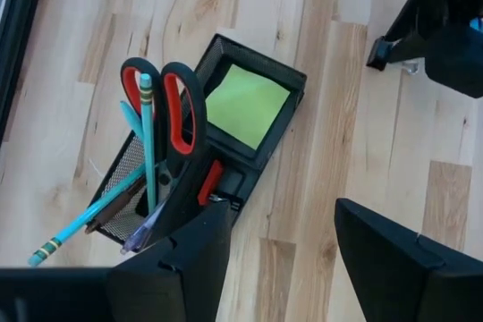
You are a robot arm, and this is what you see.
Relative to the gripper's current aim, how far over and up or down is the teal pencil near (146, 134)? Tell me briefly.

Shift it 3.7 inches left and 0.0 inches up.

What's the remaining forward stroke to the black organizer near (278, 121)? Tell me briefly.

Still 8.6 inches.

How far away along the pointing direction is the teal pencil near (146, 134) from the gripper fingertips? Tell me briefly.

About 4.6 inches, forward only.

